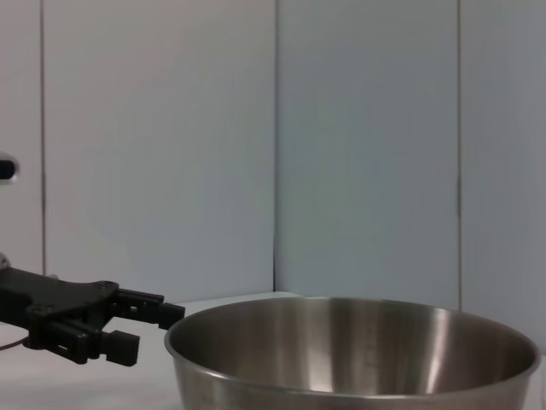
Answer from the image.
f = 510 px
Along the viewing direction, how far away is the bowl at pixel x=358, y=342? (Unit: cm) Round it. Answer: 41 cm
farther from camera: pixel x=532, y=81 than pixel x=230, y=266? Return a boolean. Answer: False
Estimate the camera's range to pixel x=190, y=32. (Unit: cm) Round it. Answer: 80 cm
distance from camera to pixel x=235, y=67? (Unit: cm) Round it. Answer: 84 cm
Please report the distance between the lens and pixel x=298, y=222. (Unit: cm) Round it. Answer: 92 cm
